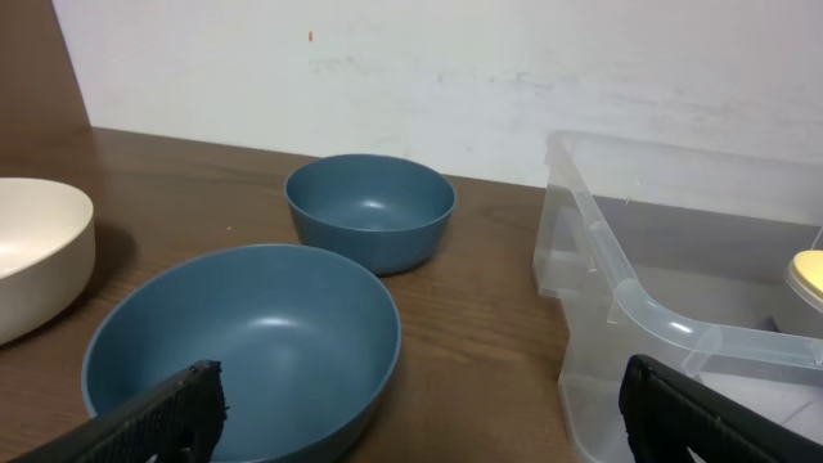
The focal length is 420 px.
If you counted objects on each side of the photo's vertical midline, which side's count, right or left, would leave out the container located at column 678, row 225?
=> left
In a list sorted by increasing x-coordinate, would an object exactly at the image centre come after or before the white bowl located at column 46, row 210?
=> after
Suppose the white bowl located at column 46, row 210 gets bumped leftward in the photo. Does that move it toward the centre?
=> no
